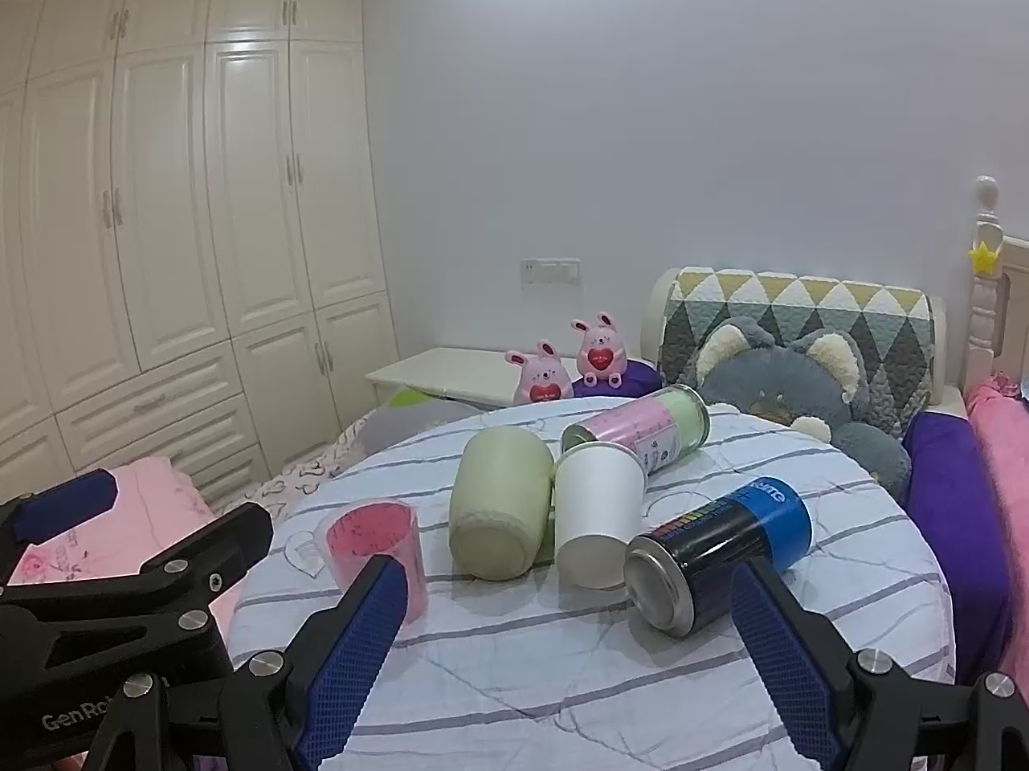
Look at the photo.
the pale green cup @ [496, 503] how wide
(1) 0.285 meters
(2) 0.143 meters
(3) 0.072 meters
(3)
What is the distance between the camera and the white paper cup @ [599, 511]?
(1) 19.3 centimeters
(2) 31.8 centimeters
(2)
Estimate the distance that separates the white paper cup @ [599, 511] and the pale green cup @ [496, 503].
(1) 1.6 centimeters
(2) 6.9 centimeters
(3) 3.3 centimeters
(2)
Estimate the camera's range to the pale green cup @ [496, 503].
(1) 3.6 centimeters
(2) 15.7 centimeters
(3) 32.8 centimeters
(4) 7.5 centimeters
(3)
